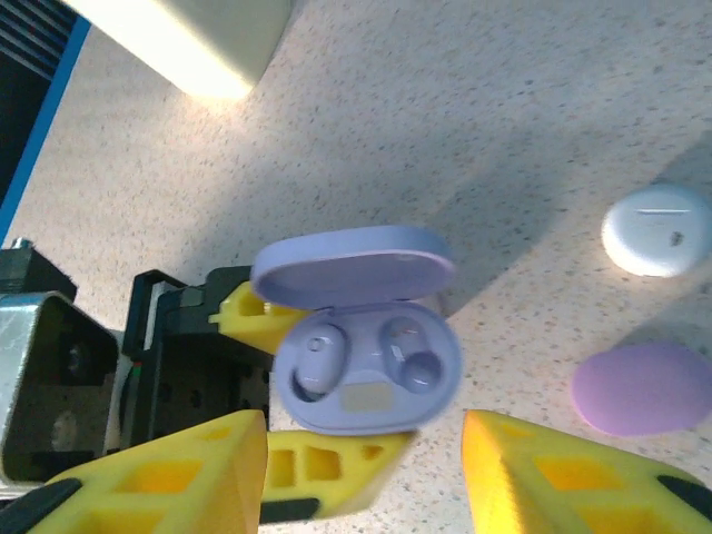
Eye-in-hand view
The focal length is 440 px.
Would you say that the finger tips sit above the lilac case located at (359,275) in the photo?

no

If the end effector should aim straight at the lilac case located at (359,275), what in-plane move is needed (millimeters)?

1 millimeter left / 15 millimeters up

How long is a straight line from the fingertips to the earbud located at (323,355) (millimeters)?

41 millimeters

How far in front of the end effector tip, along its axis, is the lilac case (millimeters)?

46 millimeters

